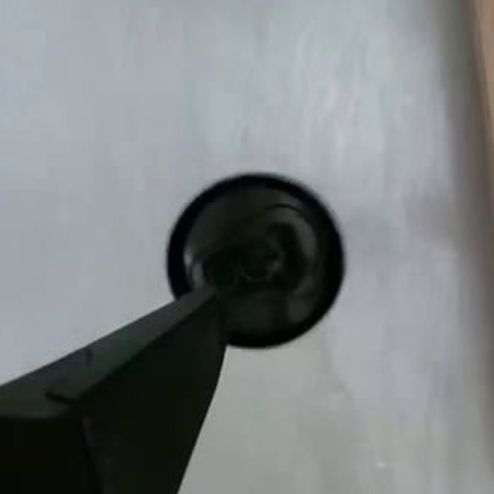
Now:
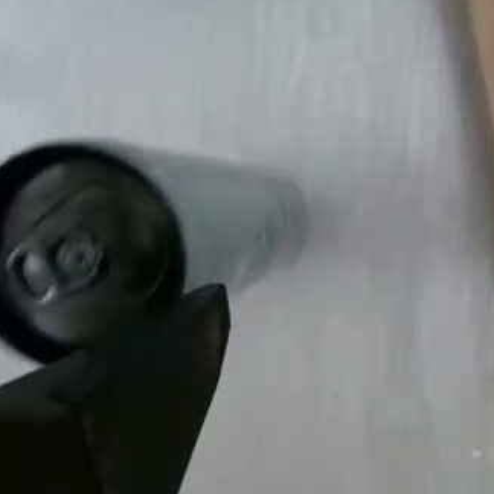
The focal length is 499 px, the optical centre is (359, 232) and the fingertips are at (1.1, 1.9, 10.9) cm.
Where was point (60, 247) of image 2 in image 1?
[243, 253]
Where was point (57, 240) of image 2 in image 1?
[241, 246]
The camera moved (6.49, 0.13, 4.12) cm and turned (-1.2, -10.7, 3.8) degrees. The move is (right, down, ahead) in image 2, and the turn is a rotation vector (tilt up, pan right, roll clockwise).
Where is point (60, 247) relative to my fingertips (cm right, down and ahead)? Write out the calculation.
Match in image 1: (243, 253)
Lens distortion: small
With the camera's turn undone = (243, 253) rotated by (1.2, 10.7, -3.8) degrees = (339, 247)
Shift in x = 339 − 60 = 279 px
Pixels from centre = 339 − 359 = -20 px
Depth = (focal length × move right − pixels from centre × move ahead) ÷ shift = (499 × 6.49 − (-20) × 4.12) ÷ 279 = (3238.51 − (-82.4)) ÷ 279 = 3320.91 ÷ 279 = 11.9 cm
Right of the camera = (x − centre x) × depth ÷ focal length = (60 − 359) × 11.9 ÷ 499 = -7.1 cm
Down from the camera = (y − centre y) × depth ÷ focal length = (247 − 232) × 11.9 ÷ 499 = 0.4 cm
Offset = (right, down, depth) − fingertips = (-7.1, 0.4, 11.9) − (1.1, 1.9, 10.9) = (-8.2, -1.5, 1.0) cm
If I closed now, would that point be between the fingertips? no
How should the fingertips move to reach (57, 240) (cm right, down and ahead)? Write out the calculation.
Match in image 1: (241, 246)
Lens distortion: small
With the camera's turn undone = (241, 246) rotated by (1.2, 10.7, -3.8) degrees = (337, 240)
Shift in x = 337 − 57 = 280 px
Pixels from centre = 337 − 359 = -22 px
Depth = (focal length × move right − pixels from centre × move ahead) ÷ shift = (499 × 6.49 − (-22) × 4.12) ÷ 280 = (3238.51 − (-90.64)) ÷ 280 = 3329.15 ÷ 280 = 11.9 cm
Right of the camera = (x − centre x) × depth ÷ focal length = (57 − 359) × 11.9 ÷ 499 = -7.2 cm
Down from the camera = (y − centre y) × depth ÷ focal length = (240 − 232) × 11.9 ÷ 499 = 0.2 cm
Offset = (right, down, depth) − fingertips = (-7.2, 0.2, 11.9) − (1.1, 1.9, 10.9) = (-8.3, -1.7, 1.0) cm
If I closed now, would that point be between the fingertips? no
